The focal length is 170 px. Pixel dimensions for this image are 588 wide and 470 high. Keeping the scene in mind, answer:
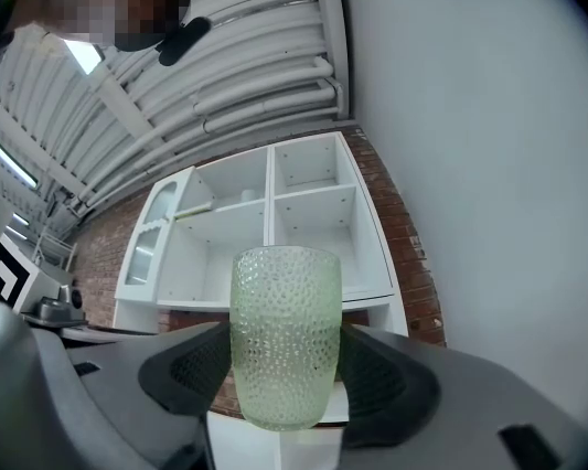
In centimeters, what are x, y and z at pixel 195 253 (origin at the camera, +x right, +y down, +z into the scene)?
(-42.9, 7.9, 66.0)

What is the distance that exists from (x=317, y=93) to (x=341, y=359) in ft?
4.419

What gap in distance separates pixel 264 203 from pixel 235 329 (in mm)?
475

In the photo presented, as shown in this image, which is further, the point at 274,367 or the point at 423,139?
the point at 423,139

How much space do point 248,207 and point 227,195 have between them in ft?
1.434

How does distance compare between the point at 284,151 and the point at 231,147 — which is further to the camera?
the point at 231,147

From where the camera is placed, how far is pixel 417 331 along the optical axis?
0.512m

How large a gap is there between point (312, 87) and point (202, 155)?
1076mm

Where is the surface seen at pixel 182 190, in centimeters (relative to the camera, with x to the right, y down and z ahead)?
(-48.3, -19.8, 63.0)

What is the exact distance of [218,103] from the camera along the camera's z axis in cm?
90.9

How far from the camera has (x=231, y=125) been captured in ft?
3.580

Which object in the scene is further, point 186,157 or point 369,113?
point 186,157

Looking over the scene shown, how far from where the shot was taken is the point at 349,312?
1.860ft

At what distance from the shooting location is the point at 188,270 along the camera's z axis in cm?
59.7

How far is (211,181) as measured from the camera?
0.788 metres

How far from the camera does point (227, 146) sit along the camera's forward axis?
1.268 metres

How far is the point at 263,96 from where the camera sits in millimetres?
1032

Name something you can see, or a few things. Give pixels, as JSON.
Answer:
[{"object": "pale green bumpy glass cup", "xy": [287, 329]}]
